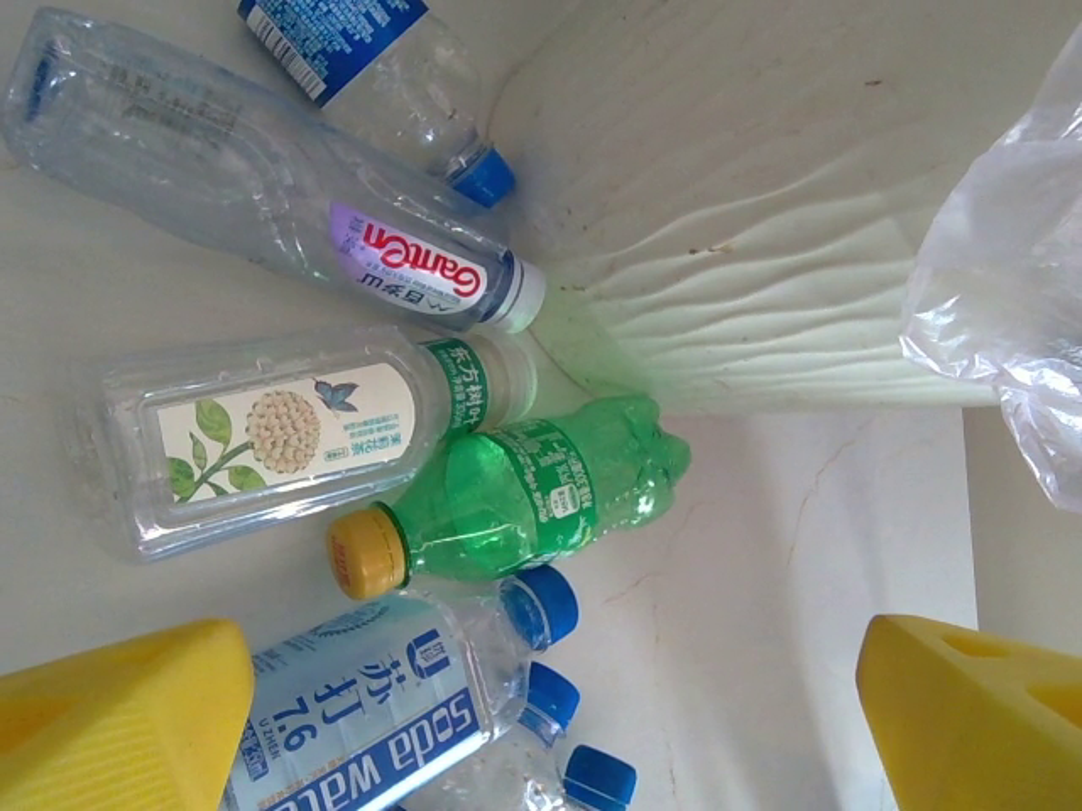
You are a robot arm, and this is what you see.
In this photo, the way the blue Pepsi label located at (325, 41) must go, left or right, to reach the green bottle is right.
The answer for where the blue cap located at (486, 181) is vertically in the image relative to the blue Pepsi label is down.
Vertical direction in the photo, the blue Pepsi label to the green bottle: down.
